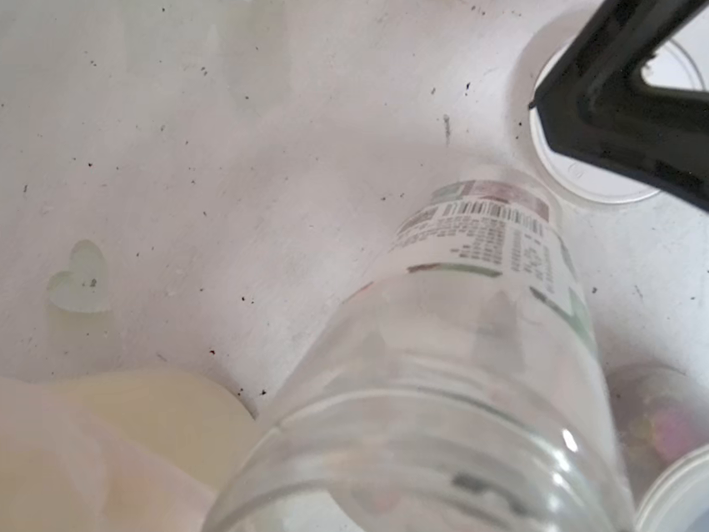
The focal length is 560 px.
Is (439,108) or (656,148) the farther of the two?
(439,108)

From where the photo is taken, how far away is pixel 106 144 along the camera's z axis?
0.287 m

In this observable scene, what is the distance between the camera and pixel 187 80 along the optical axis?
275mm

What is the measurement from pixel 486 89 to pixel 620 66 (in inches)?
4.93

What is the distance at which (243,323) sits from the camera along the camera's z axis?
26.2 centimetres

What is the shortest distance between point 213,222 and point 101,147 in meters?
0.070

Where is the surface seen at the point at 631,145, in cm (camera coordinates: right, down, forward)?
(5.9, -2.4, 11.1)

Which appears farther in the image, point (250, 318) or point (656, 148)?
point (250, 318)

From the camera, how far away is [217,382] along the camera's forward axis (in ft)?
0.860

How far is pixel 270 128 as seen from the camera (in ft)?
0.858

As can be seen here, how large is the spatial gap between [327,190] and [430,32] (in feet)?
0.257

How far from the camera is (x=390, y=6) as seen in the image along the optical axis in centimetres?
24.6

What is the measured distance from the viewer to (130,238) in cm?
28.1

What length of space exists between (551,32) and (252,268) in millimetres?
161

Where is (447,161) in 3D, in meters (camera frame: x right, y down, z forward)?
(0.041, -0.042, 0.236)

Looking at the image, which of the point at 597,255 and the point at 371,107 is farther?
the point at 371,107

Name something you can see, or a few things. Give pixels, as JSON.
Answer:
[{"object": "labelled jar", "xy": [448, 394]}]

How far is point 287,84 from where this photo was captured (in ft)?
0.852
